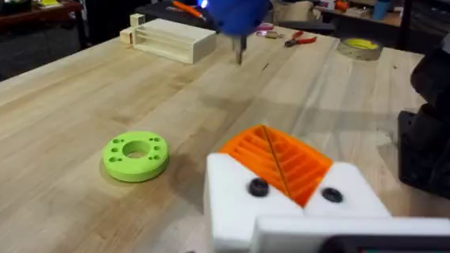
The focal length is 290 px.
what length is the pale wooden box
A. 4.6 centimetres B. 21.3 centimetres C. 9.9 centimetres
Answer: B.
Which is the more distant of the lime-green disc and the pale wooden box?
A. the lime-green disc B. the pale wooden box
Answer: B.
